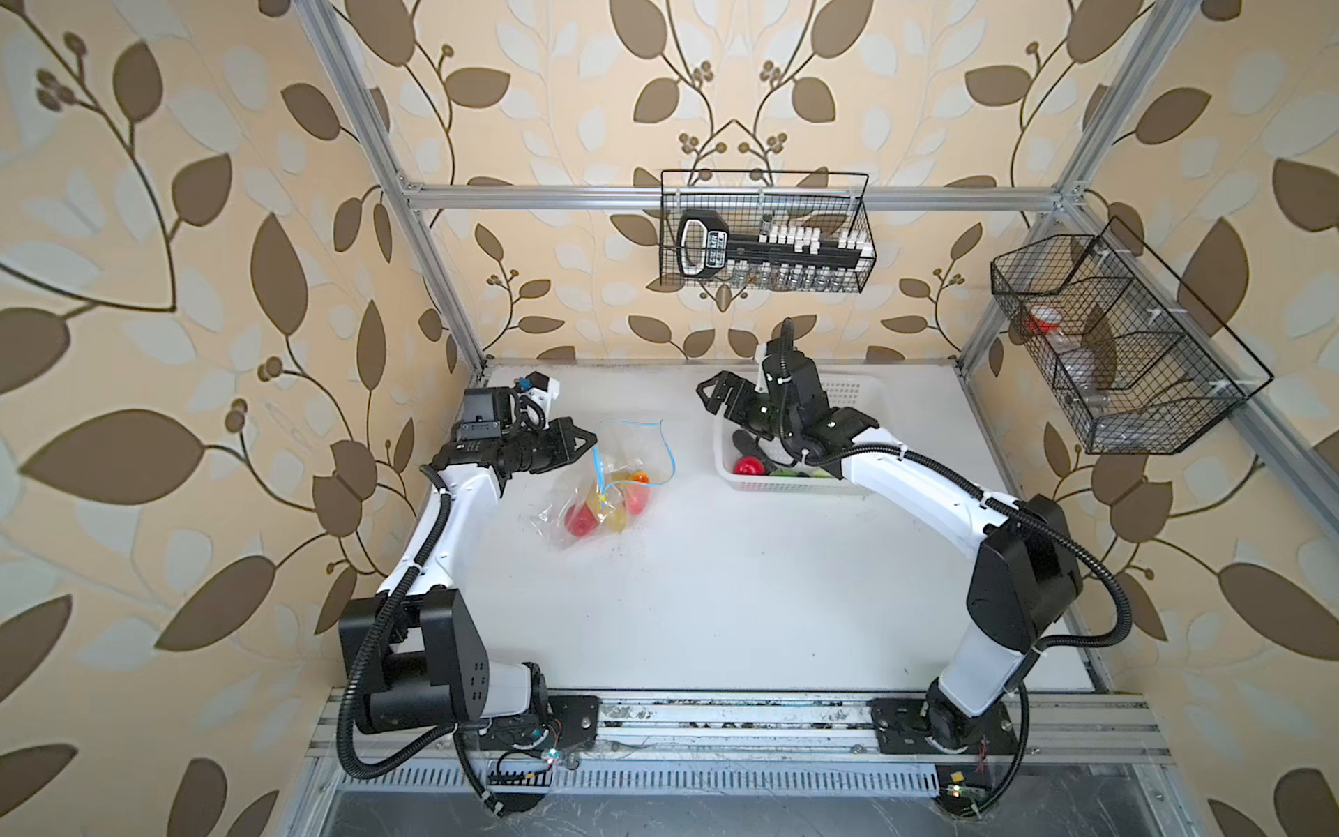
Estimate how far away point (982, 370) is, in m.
1.218
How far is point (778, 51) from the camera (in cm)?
77.1
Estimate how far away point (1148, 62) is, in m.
0.753
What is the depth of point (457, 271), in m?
1.076
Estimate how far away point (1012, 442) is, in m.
1.122
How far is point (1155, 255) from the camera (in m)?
0.726
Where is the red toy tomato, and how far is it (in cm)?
(749, 466), 96.6 cm
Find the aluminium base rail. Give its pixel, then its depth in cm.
(1098, 743), 74.2 cm
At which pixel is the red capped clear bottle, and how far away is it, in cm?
(1044, 320), 82.1 cm
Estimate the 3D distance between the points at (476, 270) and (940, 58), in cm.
90.8
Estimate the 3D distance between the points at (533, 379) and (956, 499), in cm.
58.0
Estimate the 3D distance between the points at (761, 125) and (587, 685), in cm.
94.2
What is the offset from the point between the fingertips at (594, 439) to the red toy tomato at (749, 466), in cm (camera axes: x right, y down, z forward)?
26.7, 5.7, 12.9
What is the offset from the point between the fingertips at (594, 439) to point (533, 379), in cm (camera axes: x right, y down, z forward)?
-8.0, -9.3, -6.7
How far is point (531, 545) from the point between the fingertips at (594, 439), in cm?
24.3
